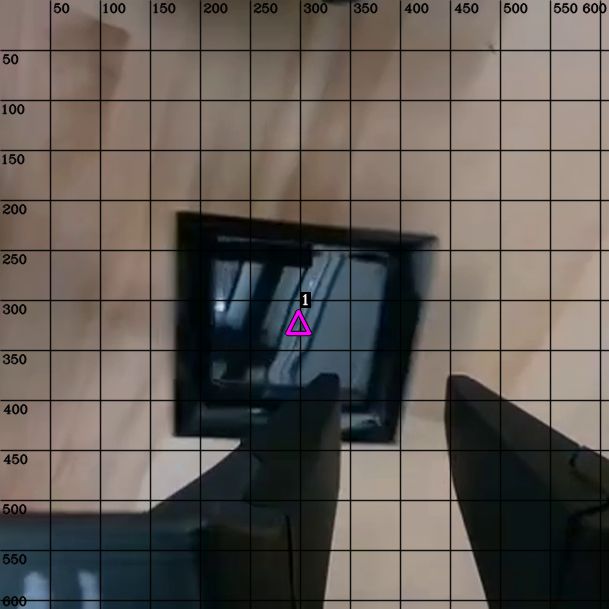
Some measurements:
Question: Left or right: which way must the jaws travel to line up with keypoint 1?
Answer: left

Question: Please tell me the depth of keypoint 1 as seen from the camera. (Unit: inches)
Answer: 5.9

